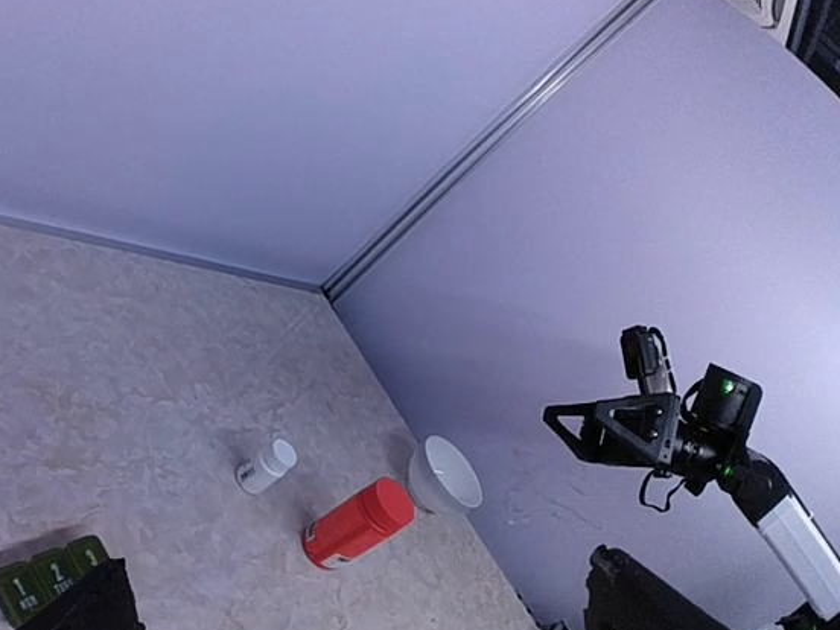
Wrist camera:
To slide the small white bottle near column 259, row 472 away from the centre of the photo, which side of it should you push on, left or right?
Right.

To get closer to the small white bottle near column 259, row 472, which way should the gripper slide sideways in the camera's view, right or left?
Left.

